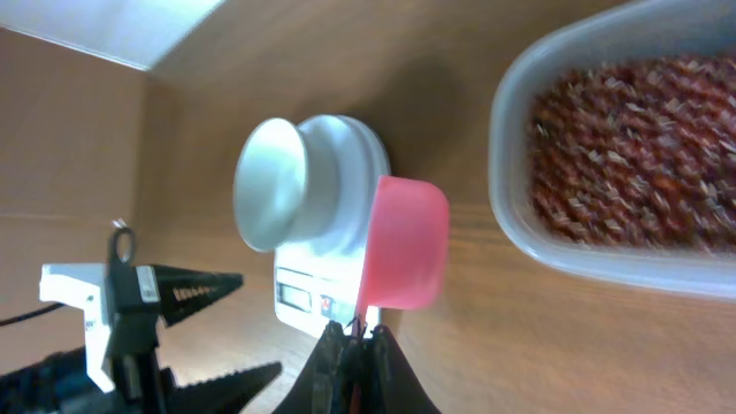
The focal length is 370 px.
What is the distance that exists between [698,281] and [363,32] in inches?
14.12

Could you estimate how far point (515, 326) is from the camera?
0.256 meters

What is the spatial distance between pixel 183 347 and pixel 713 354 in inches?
27.24

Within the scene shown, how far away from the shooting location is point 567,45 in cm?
18.3

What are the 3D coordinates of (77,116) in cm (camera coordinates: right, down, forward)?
(-70.0, -21.9, 90.1)

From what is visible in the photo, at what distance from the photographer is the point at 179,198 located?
2.397 feet

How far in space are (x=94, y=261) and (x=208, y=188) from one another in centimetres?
52.5

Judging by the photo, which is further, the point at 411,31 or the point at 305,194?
the point at 411,31

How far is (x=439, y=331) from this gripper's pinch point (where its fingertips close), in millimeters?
220

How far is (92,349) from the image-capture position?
22.0 cm

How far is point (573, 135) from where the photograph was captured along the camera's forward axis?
19.4cm

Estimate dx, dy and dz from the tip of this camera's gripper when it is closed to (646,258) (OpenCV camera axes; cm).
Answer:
(11.7, -1.3, 5.9)

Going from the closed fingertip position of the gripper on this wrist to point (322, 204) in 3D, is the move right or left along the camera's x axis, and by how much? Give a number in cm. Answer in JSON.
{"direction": "left", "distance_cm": 3.6}

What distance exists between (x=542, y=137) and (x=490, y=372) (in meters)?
0.168

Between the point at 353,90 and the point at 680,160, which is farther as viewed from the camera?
the point at 353,90

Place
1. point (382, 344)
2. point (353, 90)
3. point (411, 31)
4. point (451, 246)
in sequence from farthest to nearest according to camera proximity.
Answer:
1. point (353, 90)
2. point (411, 31)
3. point (451, 246)
4. point (382, 344)

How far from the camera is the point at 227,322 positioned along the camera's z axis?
54.3cm

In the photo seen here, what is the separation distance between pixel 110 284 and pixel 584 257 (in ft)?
0.838

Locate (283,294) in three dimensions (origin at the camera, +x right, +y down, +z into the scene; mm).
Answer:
(-92, 99, 419)

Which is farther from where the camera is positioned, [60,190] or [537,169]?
[60,190]

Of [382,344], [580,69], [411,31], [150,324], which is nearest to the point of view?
[382,344]

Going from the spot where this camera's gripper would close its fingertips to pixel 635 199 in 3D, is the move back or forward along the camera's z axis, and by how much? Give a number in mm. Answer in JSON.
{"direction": "forward", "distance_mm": 79}

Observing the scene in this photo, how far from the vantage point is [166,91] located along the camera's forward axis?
0.862 meters

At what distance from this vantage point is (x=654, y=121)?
0.174 m

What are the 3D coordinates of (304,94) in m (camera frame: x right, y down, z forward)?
(-0.076, -0.139, 0.465)

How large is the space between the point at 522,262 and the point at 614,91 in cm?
12.2

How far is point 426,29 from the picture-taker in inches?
13.37
